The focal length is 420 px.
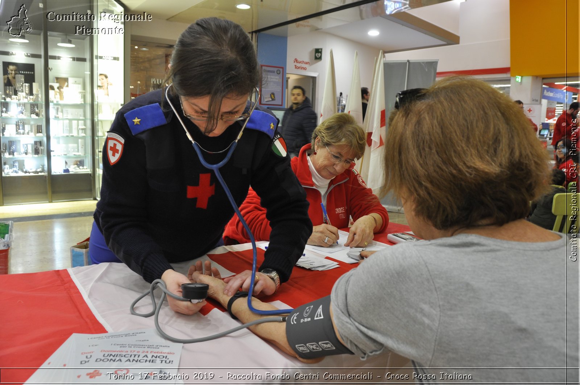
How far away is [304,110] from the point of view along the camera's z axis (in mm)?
5824

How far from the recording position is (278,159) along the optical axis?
54.6 inches

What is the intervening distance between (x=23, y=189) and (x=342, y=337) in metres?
6.20

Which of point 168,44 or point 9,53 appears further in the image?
point 168,44

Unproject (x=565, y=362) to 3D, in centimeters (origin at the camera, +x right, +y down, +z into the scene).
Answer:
(40, 25, 60)

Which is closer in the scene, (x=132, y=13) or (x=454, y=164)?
(x=454, y=164)

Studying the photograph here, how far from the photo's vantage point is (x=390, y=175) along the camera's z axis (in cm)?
80

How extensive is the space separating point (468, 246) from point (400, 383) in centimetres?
49

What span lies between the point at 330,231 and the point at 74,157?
5575 mm

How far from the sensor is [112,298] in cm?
110

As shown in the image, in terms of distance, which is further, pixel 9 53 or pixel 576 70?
pixel 9 53

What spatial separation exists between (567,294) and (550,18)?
28.7 ft

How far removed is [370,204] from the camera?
7.28 ft

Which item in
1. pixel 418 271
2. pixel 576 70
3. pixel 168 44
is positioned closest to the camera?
pixel 418 271

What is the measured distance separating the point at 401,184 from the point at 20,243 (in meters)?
4.14

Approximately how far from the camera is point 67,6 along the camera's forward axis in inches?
227

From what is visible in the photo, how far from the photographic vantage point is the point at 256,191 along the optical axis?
1.46m

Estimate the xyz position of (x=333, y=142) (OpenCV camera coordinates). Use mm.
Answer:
(212, -242, 2029)

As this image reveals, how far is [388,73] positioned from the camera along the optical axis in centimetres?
588

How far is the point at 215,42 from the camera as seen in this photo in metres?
1.01

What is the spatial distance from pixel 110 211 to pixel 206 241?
1.19ft

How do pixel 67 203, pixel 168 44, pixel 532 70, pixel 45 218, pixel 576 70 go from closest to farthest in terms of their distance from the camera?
pixel 576 70, pixel 45 218, pixel 67 203, pixel 168 44, pixel 532 70

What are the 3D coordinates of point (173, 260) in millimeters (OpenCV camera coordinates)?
(-394, 231, 1409)
